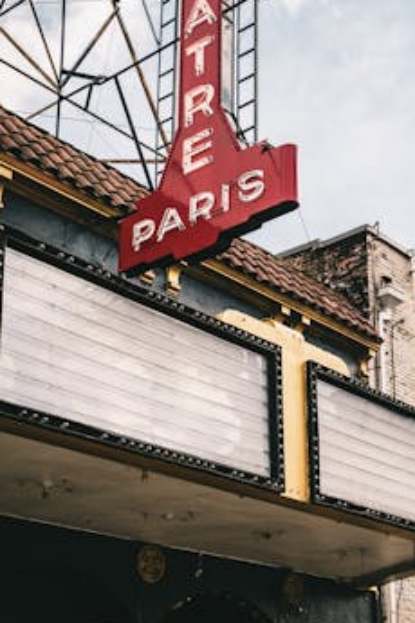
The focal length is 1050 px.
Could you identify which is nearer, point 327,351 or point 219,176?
point 219,176

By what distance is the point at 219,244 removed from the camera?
406 inches

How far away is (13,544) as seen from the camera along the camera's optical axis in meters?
11.2

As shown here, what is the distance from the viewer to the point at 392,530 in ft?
40.7

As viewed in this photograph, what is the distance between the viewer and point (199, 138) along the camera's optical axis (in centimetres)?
1105

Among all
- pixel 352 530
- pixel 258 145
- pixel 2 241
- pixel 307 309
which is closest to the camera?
pixel 2 241

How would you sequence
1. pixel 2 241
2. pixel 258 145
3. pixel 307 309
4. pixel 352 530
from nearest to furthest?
pixel 2 241 < pixel 258 145 < pixel 352 530 < pixel 307 309

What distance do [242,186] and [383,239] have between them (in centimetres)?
792

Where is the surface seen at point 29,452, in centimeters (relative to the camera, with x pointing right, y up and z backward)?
(-158, -125, -927)

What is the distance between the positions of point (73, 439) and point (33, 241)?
1.67 meters

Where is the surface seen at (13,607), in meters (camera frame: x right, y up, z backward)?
(-2.09, -3.17, -11.06)

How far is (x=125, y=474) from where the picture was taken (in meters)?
9.96

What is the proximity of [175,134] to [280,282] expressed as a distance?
13.0 ft

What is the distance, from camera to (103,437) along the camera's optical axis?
899 cm

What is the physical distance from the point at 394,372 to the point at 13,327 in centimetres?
954

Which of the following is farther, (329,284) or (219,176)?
(329,284)

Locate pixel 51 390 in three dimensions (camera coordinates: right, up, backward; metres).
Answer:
(-1.29, -0.66, -8.67)

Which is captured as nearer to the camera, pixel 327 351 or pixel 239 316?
pixel 239 316

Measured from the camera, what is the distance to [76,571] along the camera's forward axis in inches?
467

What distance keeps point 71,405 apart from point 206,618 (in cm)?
677

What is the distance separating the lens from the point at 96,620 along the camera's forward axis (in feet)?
39.2

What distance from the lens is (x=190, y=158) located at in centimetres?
1099

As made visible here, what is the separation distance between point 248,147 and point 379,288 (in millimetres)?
7071
